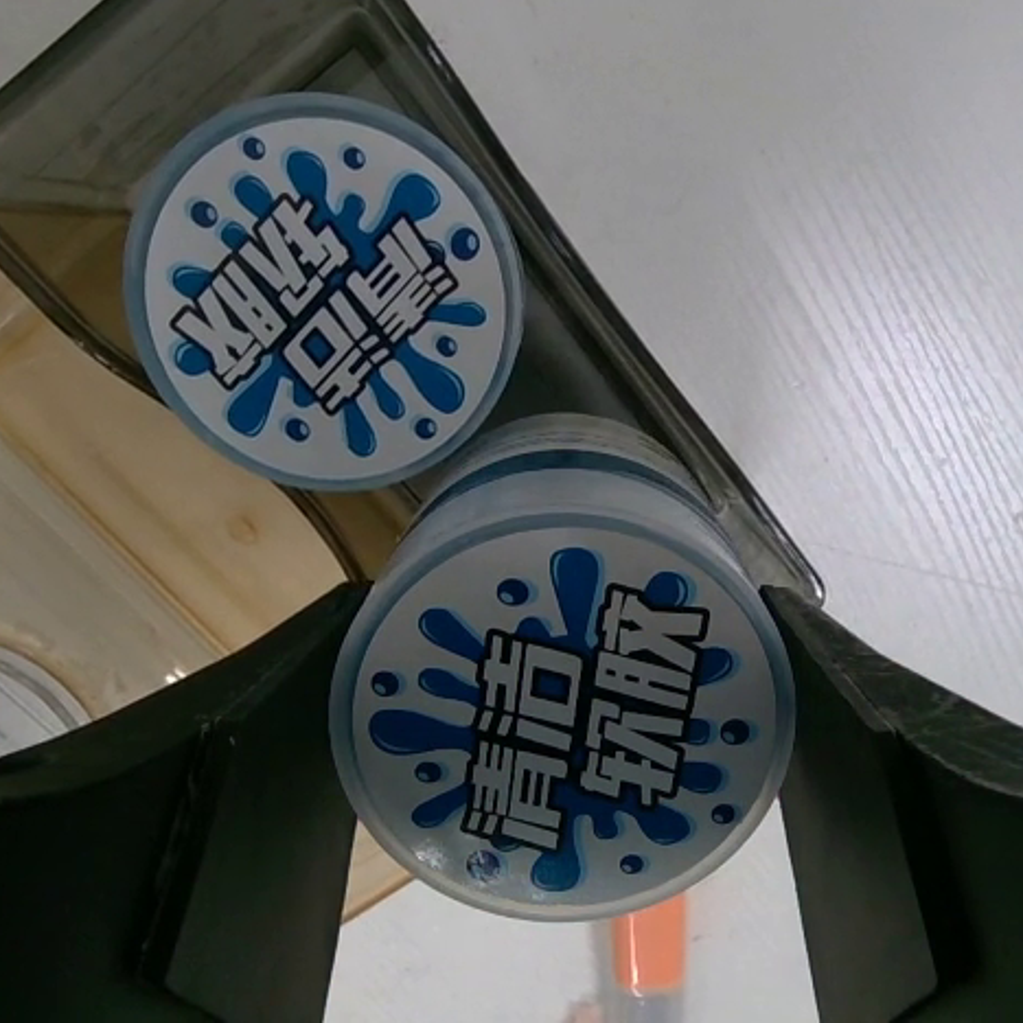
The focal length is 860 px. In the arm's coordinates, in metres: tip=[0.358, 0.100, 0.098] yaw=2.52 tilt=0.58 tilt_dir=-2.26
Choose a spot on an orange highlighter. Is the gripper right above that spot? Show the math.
Orange highlighter: at (649, 936)
Going straight down, the gripper lands at: (575, 602)
Offset right in the image ≈ 0.021 m
Offset up in the image ≈ -0.152 m
Image right, in the arm's axes = (cos(yaw), sin(yaw)) = (cos(2.52), sin(2.52)) = (-0.813, 0.582)
Image up, in the arm's axes = (-sin(yaw), cos(yaw)) = (-0.582, -0.813)
Move = offset right · image right + offset up · image up = 0.021 · (-0.813, 0.582) + (-0.152) · (-0.582, -0.813) = (0.071, 0.136) m
Goal = tip + move = (0.358, 0.100) + (0.071, 0.136) = (0.429, 0.236) m
Length of the move = √(0.071² + 0.136²) = 0.153 m
Lined up (within 0.02 m)? 0.153 ≥ 0.02, so no
